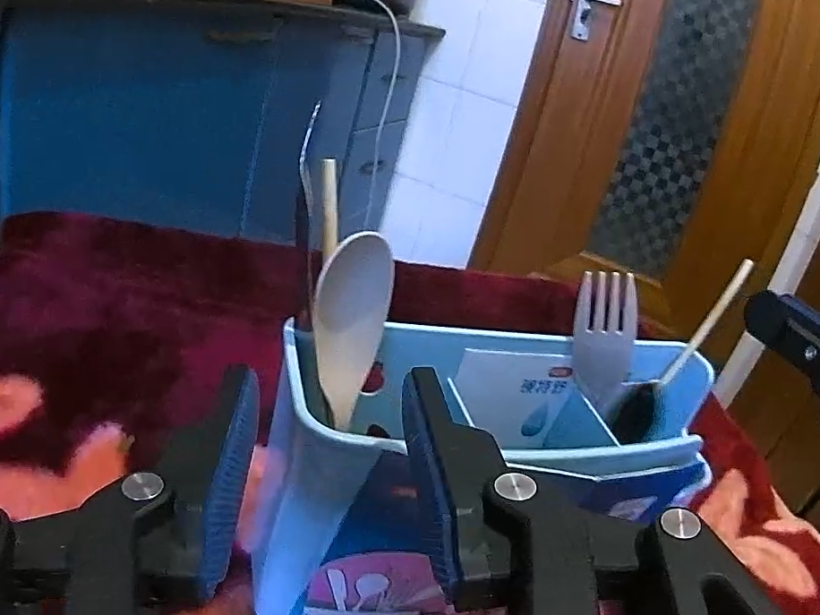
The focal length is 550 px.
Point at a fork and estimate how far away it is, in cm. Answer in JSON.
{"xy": [602, 341], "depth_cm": 20.0}
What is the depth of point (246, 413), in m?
0.103
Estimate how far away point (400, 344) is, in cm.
19.5
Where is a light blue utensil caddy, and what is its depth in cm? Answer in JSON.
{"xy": [320, 529], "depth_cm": 14.7}
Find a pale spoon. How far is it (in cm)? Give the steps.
Location: (352, 319)
Endpoints: (326, 402), (369, 231)
Size in pixels = √((369 - 326)² + (402 - 231)²) = 176 px
Real size ≈ 5.7 cm
Depth = focal length × real size / size in pixels = 550 × 5.7 / 176 = 17.8 cm
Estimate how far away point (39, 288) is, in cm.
33.3
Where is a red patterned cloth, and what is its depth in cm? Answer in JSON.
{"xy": [97, 341], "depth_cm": 30.7}
